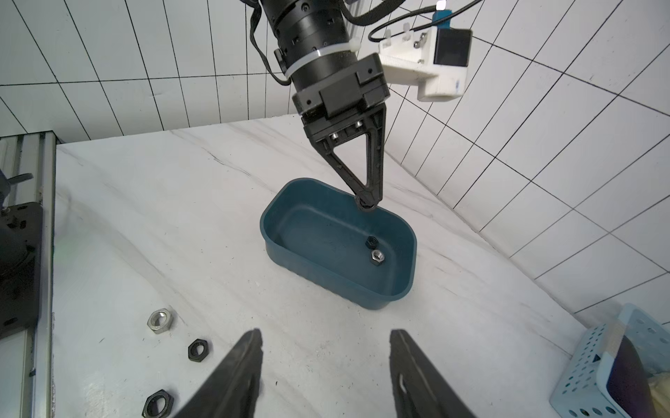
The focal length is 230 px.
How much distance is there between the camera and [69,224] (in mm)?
360

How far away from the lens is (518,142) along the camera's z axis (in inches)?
18.13

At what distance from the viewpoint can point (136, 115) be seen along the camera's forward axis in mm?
545

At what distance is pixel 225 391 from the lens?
64 millimetres

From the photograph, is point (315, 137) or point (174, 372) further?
point (174, 372)

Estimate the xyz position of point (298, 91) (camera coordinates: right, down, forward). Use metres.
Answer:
(-0.023, -0.092, 0.195)

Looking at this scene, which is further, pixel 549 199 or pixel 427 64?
pixel 549 199

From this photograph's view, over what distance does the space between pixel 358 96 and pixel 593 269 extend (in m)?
0.55

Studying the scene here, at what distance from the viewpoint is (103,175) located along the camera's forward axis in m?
0.43

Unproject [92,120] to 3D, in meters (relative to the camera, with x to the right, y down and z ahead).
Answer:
(-0.501, -0.179, 0.504)

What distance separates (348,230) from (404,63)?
319mm

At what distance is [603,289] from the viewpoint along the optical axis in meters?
0.42

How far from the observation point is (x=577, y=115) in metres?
0.39

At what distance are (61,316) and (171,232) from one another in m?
0.15

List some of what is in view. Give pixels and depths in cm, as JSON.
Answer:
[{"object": "black nut", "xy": [365, 208], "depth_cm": 23.2}, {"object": "tabletop", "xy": [181, 217], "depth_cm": 40.9}, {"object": "storage box", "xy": [326, 274], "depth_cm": 33.7}]

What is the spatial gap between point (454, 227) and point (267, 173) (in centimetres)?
44.6

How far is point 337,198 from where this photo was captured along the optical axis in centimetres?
45.5

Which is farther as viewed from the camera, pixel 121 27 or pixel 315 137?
pixel 121 27
